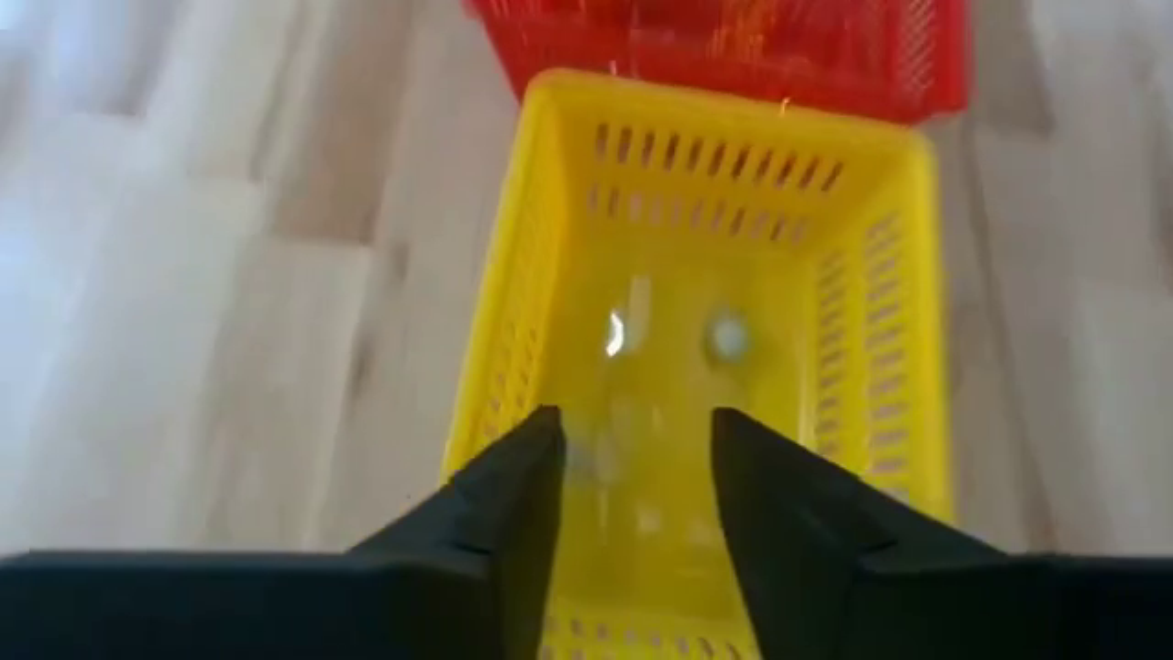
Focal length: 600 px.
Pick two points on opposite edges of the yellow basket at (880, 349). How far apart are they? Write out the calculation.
True span ≈ 11.4 cm
Opposite edges: (470, 349), (945, 430)
Apparent span = √((945 - 470)² + (430 - 349)²) = 482 px
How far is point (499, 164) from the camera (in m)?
0.223
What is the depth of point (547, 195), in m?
0.180
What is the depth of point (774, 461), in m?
0.081
